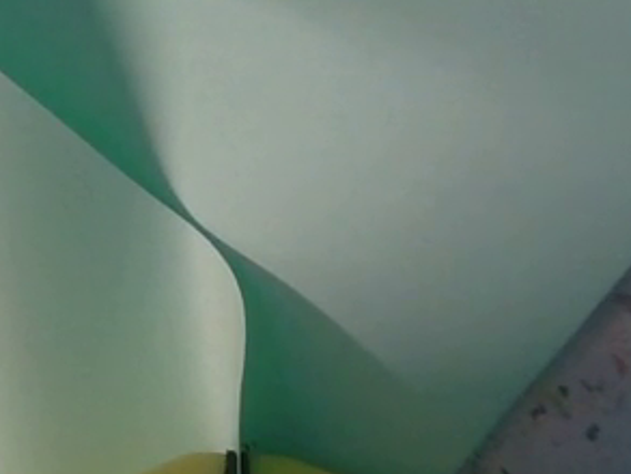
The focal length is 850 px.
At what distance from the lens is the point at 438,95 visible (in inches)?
3.36

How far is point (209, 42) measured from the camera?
0.302ft

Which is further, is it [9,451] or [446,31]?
[9,451]

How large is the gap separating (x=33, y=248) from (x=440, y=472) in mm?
54

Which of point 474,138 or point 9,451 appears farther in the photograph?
point 9,451

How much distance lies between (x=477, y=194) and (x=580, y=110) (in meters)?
0.012

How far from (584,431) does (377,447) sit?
20 millimetres

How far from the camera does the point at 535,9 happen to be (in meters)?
0.082

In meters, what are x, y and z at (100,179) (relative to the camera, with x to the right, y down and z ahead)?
(-0.026, -0.007, 0.098)

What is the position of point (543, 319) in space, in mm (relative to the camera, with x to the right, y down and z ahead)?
(22, 8, 85)

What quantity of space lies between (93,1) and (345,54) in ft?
0.104

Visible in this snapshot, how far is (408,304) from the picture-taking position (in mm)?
88

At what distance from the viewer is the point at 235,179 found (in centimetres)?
9.3

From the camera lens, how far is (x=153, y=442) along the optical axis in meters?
0.099

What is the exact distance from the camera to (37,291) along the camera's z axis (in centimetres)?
10.2

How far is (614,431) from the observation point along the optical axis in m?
0.084

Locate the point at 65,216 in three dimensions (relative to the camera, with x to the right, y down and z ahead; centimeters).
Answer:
(-3.0, -0.2, 10.0)

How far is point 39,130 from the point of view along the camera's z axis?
10.0 cm

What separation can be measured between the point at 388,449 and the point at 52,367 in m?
0.042
